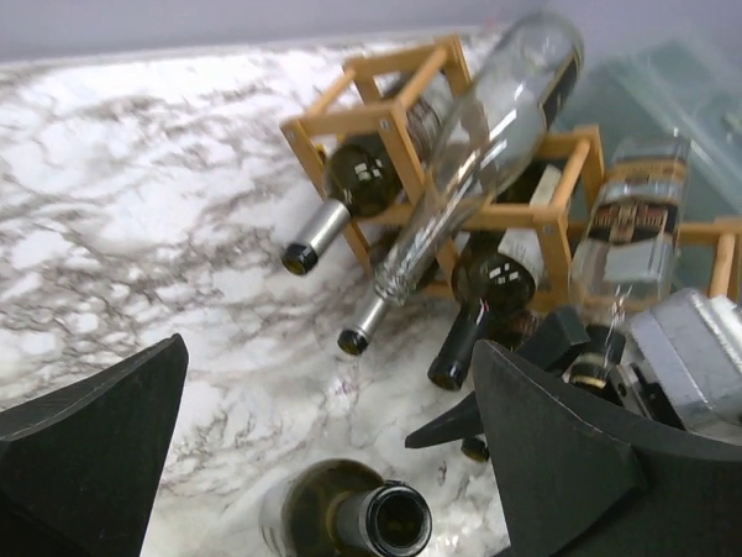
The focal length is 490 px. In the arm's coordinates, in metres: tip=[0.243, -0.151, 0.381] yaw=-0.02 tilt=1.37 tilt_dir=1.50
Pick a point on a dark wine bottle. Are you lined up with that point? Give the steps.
Dark wine bottle: at (499, 271)
Spot straight below the gripper: (245, 482)
Gap right in the image ≈ 0.184 m
Gap up in the image ≈ 0.155 m
Image right, in the arm's axes = (cos(yaw), sin(yaw)) = (cos(-0.02), sin(-0.02)) = (1.000, -0.020)
Image up, in the arm's axes = (-sin(yaw), cos(yaw)) = (0.020, 1.000)
Move = gap right * image right + gap up * image up = 0.184 * (1.000, -0.020) + 0.155 * (0.020, 1.000) = (0.187, 0.151) m
New position = tip + move = (0.243, -0.151) + (0.187, 0.151) = (0.430, 0.000) m
Length of the move = sqrt(0.187^2 + 0.151^2) = 0.240 m
Lined up (within 0.02 m)? 0.240 >= 0.02, so no
